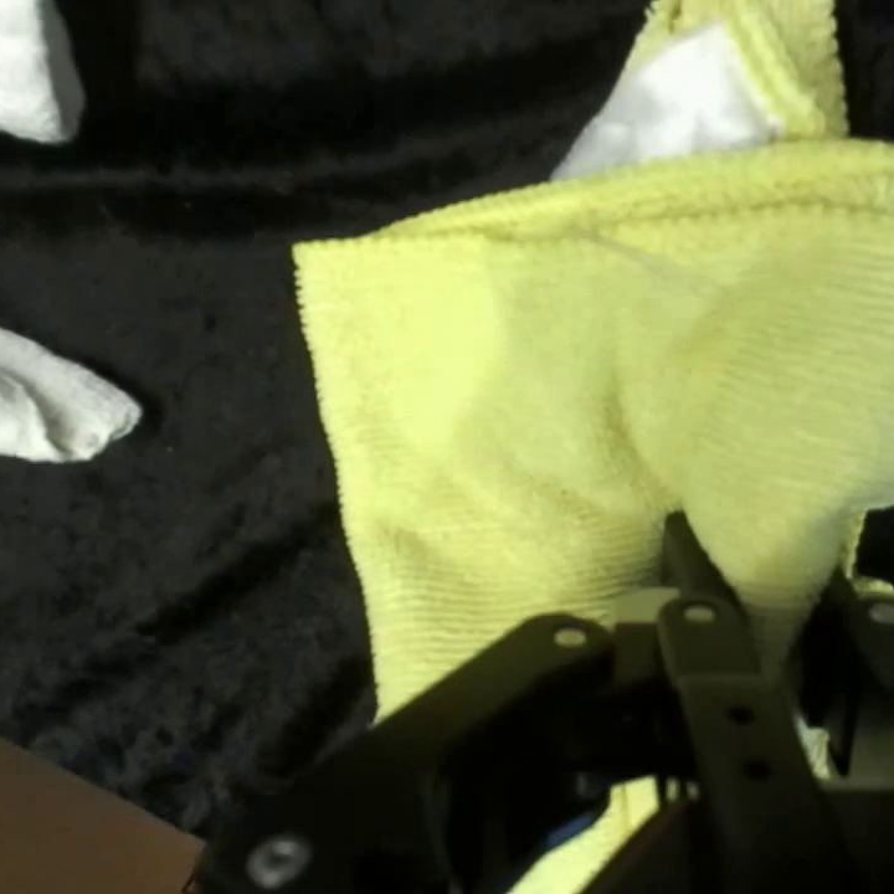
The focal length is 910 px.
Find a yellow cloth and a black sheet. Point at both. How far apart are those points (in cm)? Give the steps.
Yellow cloth: pixel (735, 339), depth ≈ 14.3 cm
Black sheet: pixel (106, 600), depth ≈ 22.5 cm
Offset in the image plane ≈ 15.1 cm
Depth offset = 22.5 - 14.3 = 8.2 cm
Straight-line distance = √(offset in the image plane² + depth offset²) = √(15.1² + 8.2²) = 17.2 cm
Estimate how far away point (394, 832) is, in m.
0.087
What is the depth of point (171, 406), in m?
0.201
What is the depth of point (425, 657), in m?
0.173
